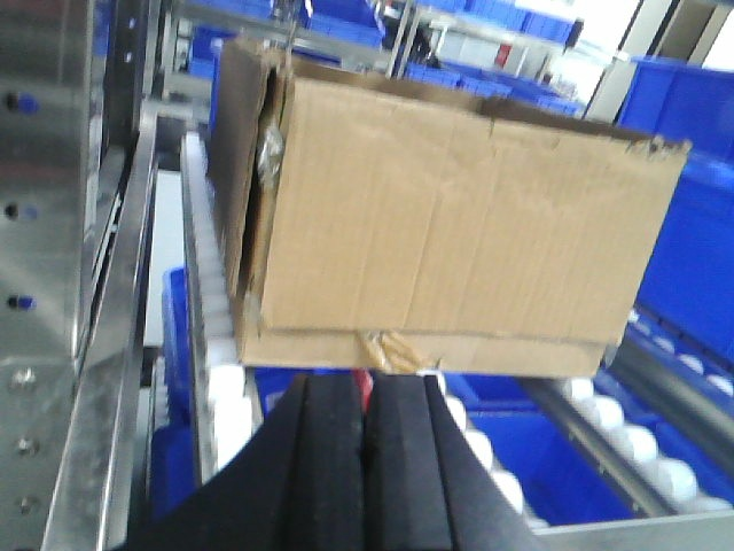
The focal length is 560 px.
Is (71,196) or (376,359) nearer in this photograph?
(71,196)

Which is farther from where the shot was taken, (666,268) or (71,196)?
(666,268)

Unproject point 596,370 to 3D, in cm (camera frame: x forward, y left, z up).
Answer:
(46.6, -19.8, -9.7)

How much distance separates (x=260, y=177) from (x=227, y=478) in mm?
284

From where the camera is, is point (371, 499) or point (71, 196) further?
point (71, 196)

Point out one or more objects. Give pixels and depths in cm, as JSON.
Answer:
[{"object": "flatter box", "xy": [460, 350], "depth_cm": 42.1}, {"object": "tall box", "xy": [460, 218], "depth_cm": 37.5}]

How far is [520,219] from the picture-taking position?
1.270 feet

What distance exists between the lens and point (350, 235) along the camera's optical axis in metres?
0.355

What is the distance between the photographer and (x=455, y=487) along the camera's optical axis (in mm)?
76

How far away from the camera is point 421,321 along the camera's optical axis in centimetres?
39.9

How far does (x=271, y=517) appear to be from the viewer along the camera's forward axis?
0.068 meters

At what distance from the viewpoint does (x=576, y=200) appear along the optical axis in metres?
0.392

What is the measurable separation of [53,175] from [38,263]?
0.153ft

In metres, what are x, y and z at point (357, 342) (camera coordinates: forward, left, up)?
(0.393, -0.003, -0.064)

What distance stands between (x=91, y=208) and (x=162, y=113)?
2.400 ft

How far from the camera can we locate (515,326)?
1.397 ft

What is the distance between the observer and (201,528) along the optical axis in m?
0.065

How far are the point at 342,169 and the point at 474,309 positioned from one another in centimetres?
14.8
